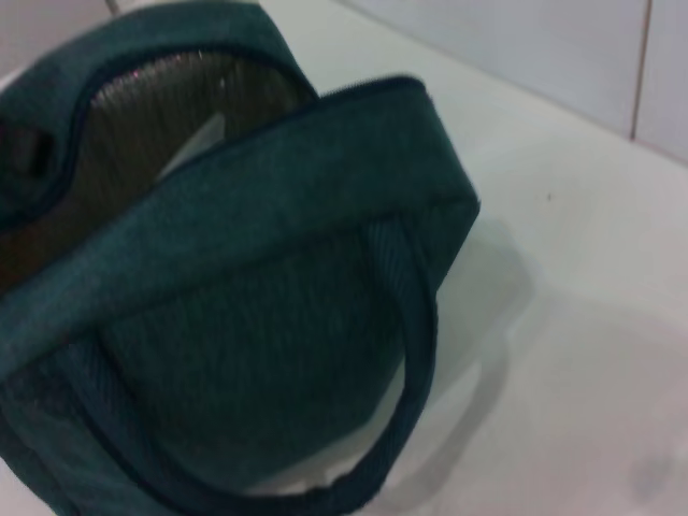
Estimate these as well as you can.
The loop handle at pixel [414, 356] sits 229 mm from the camera.
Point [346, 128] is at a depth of 218 mm.
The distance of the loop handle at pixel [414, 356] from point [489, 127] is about 265 mm.
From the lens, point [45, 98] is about 269 mm away.
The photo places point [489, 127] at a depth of 450 mm.
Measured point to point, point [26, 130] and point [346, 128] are 140 mm apart.
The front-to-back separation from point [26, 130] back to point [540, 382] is 65 mm.
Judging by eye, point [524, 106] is 452 mm from the camera.
